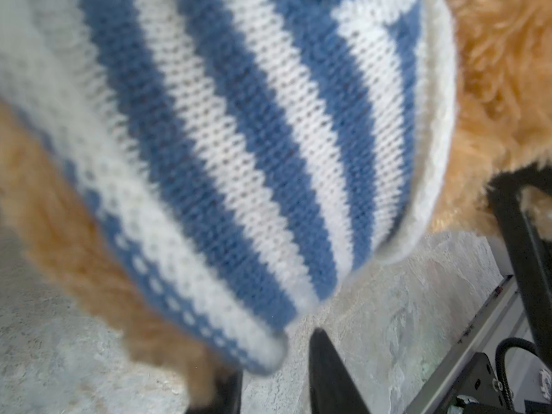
the blue-and-white striped knitted sweater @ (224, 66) horizontal offset from tool tip:
0.7cm left
lens-to-blue-and-white striped knitted sweater distance:
4.6cm
